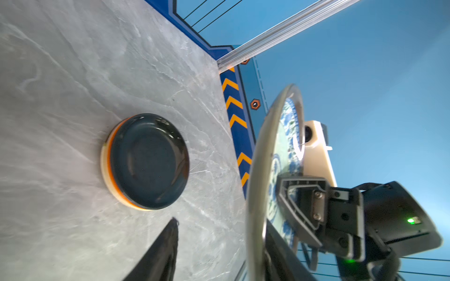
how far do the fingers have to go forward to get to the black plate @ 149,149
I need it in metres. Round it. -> 0.17
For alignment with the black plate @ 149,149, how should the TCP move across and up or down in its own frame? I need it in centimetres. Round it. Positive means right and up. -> -12, -5
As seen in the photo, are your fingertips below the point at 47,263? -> no
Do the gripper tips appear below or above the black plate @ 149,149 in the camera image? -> below
